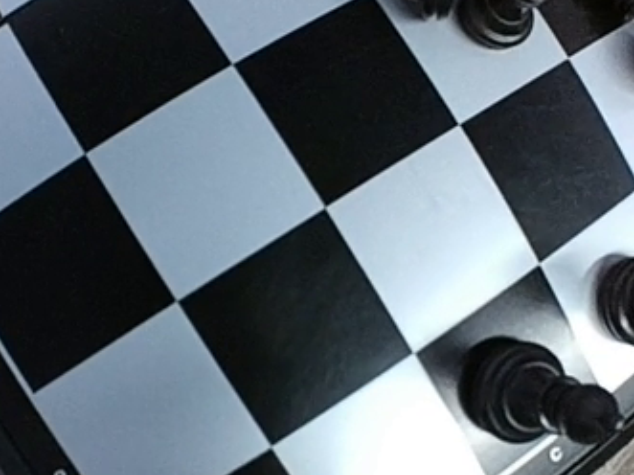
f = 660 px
Input: What's the z-distance of the spot at (18, 472) from the camera?
Output: around 10.7 centimeters
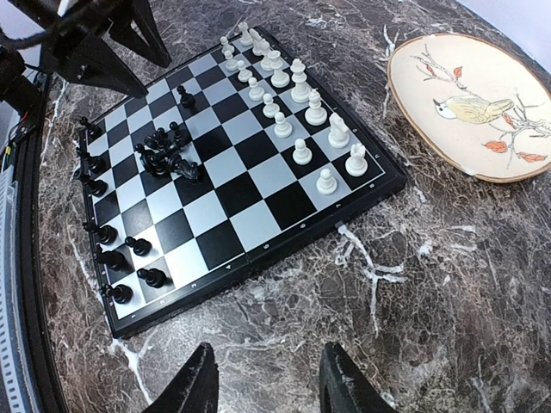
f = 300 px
Input: What's the z-distance of the spot at (225, 50) from the camera?
Output: around 32.0 centimeters
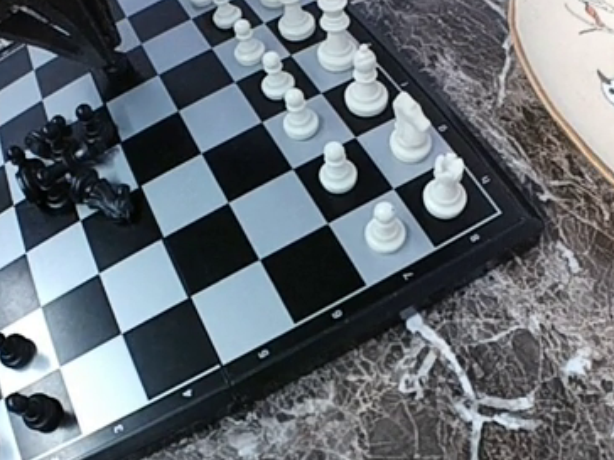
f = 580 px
Input: What's the z-distance of the spot at (393, 10) from the camera?
Output: around 31.6 centimeters
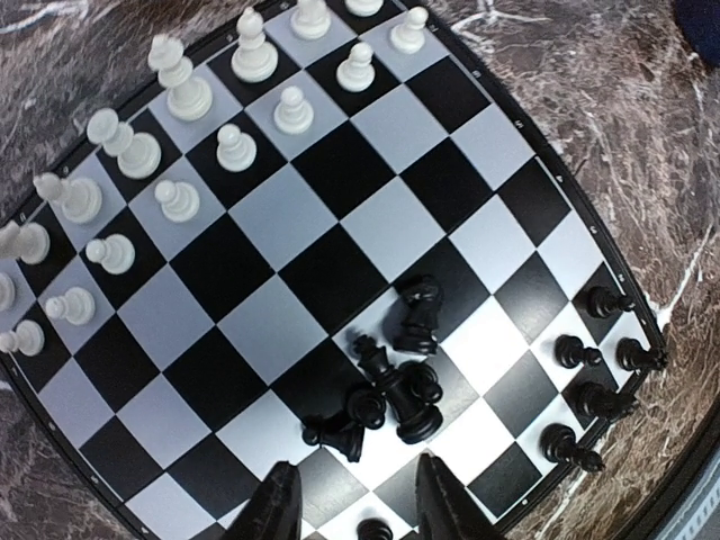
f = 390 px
Input: What's the z-distance of the spot at (285, 236) from the camera?
Output: around 14.9 centimeters
